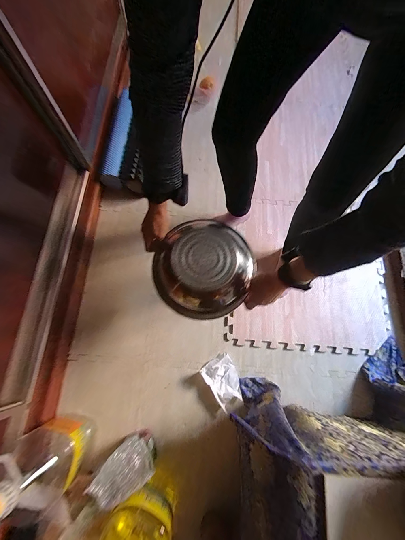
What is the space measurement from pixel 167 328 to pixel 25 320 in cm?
41.4

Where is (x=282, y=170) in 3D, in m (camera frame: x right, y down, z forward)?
(0.346, -0.430, 1.026)

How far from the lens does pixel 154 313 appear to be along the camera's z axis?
84.8cm

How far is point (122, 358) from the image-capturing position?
2.622 feet

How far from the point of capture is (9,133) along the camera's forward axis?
0.64 meters

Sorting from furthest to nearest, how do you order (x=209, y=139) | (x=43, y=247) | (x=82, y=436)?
(x=209, y=139), (x=43, y=247), (x=82, y=436)

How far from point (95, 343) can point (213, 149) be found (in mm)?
876

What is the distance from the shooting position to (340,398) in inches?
30.47

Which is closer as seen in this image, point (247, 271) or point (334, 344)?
point (247, 271)

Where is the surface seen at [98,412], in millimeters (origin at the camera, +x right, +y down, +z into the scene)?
(-324, 444, 741)

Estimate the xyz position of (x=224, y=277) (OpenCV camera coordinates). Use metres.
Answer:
(0.047, 0.016, 0.498)

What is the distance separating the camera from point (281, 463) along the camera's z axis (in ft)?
1.59

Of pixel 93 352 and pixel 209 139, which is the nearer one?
pixel 93 352

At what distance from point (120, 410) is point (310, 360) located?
2.106ft

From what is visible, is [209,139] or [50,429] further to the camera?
[209,139]

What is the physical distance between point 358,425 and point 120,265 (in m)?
0.89

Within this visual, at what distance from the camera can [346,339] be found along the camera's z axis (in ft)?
2.72

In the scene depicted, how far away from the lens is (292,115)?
110.4cm

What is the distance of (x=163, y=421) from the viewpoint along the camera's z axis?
2.449 ft

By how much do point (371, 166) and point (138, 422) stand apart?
0.90 meters

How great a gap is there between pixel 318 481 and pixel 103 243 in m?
0.90

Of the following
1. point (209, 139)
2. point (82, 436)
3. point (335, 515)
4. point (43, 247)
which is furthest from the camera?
point (209, 139)

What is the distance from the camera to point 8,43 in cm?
49.0
